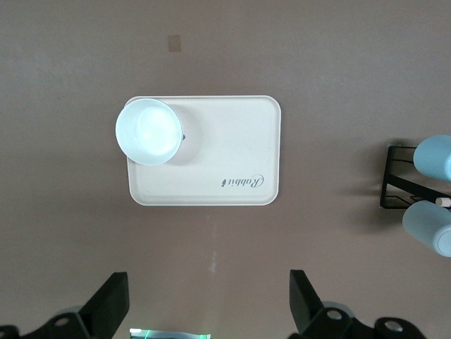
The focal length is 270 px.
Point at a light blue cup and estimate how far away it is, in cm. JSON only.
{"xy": [433, 153], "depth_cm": 43.8}
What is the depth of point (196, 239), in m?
0.59
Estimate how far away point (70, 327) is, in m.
0.10
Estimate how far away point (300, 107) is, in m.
0.54
